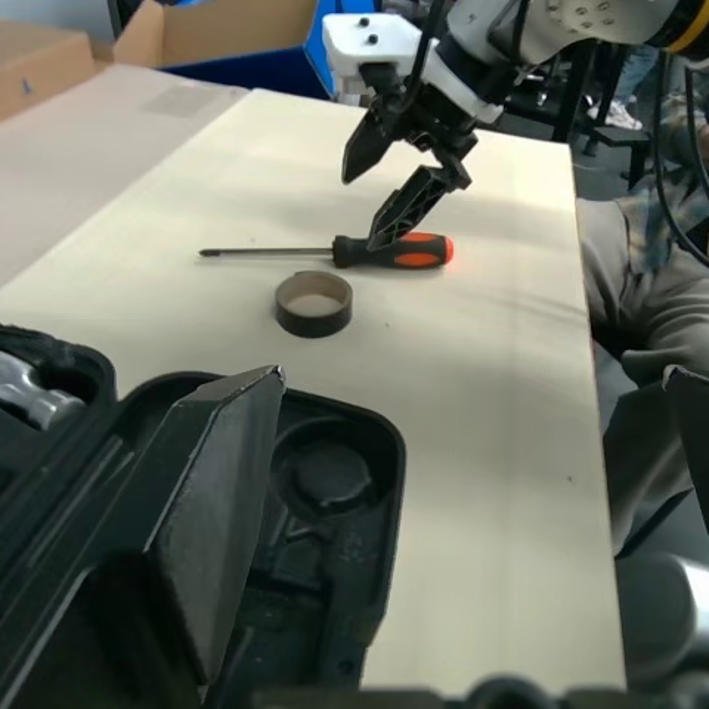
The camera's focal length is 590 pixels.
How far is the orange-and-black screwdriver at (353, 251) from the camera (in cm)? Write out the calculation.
Real span ≈ 18.3 cm
Opposite edges: (200, 251), (452, 251)
Apparent span = 452 - 200 = 252 px
Distance from the camera = focal length × real span / apparent span = 590 × 18.3 / 252 = 42.8 cm
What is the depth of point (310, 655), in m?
0.21
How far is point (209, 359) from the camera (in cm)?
33.6
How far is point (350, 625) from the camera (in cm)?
21.0
